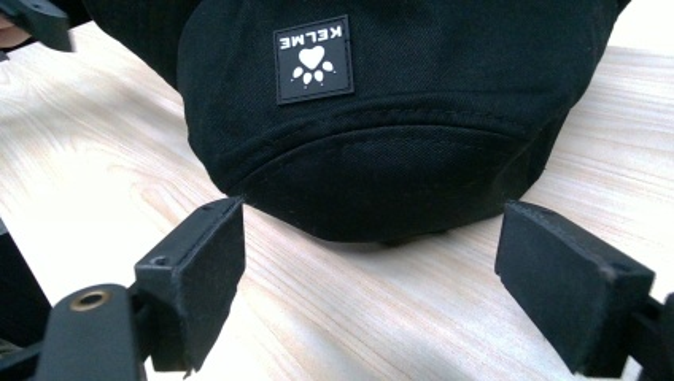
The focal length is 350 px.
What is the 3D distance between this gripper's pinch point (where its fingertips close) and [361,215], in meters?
0.03

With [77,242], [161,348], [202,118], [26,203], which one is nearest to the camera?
[161,348]

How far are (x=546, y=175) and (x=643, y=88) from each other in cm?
10.2

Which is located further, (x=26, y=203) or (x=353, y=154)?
(x=26, y=203)

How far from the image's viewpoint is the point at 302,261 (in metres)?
0.17

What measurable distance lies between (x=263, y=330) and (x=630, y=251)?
160mm

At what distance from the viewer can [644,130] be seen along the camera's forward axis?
188 millimetres

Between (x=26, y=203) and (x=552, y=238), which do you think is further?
(x=26, y=203)

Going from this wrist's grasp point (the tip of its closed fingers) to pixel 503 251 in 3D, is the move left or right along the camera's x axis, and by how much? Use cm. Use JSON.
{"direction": "right", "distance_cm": 3.8}

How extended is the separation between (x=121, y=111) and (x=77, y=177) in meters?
0.09

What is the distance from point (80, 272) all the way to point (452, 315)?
0.647 feet

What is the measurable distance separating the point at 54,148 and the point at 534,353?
36.6 centimetres

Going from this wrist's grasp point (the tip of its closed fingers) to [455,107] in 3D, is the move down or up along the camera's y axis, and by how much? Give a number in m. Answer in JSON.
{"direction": "up", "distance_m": 0.036}

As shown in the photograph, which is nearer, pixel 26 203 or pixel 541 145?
pixel 541 145

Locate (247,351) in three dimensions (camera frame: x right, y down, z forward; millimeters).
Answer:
(-37, 67, 144)

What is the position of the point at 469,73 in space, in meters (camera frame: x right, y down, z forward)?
(0.044, -0.039, 0.113)

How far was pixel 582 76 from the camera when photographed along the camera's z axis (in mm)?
123

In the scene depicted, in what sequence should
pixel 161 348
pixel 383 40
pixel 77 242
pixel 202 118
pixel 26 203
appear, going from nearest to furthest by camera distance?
1. pixel 161 348
2. pixel 383 40
3. pixel 202 118
4. pixel 77 242
5. pixel 26 203

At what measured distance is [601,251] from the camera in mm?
68

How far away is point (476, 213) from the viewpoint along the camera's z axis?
0.16 metres

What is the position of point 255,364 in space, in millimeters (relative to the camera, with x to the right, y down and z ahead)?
(-33, 71, 140)

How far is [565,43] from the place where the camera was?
0.12 m

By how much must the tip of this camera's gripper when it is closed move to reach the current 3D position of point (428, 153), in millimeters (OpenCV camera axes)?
(22, -21, 3)

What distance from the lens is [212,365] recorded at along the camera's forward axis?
0.14 meters

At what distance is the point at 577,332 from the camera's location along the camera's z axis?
0.227 ft

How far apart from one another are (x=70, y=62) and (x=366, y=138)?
1.610 feet

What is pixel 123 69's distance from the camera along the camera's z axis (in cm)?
38.5
